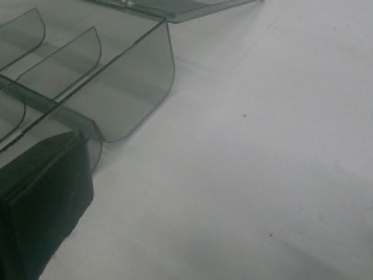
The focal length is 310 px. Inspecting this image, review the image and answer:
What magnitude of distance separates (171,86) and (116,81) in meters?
0.051

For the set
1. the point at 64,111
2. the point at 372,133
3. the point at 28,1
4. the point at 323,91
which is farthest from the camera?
the point at 28,1

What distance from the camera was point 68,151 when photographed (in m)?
0.076

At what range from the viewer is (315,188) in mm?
134

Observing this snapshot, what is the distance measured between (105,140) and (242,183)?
69 millimetres

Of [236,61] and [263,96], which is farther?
[236,61]

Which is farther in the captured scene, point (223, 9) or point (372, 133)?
point (223, 9)

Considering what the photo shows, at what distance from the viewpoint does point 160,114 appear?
175 millimetres

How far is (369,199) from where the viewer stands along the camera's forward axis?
12.7 cm

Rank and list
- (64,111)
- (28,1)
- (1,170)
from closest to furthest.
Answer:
(1,170) < (64,111) < (28,1)

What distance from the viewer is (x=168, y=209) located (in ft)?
0.448

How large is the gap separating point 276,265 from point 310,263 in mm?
13

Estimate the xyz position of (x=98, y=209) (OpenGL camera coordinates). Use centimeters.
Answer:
(-3.9, -3.1, -14.1)

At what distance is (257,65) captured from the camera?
19.2 cm

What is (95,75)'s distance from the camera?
131 millimetres

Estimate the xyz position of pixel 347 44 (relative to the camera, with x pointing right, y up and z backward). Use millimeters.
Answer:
(109, 65, -197)

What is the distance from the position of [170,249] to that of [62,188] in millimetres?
65

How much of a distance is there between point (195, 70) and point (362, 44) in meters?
0.114

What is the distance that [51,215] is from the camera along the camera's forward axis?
0.232ft

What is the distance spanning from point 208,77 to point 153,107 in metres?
0.041

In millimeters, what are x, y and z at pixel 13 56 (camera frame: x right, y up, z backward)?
(-119, 59, -223)

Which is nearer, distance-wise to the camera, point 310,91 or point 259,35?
point 310,91

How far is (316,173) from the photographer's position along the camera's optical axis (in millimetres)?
138
